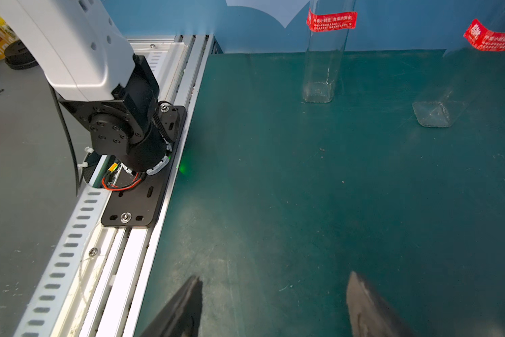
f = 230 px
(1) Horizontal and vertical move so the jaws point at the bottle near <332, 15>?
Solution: Right 7.6 cm, then up 11.5 cm
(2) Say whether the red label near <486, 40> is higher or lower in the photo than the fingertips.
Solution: Higher
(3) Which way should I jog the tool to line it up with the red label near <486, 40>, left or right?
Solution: Right
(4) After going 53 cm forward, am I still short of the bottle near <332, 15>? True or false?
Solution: False
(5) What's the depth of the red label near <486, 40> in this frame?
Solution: 26.1 cm
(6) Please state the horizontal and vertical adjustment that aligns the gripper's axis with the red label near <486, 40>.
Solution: Right 24.8 cm, then up 8.8 cm
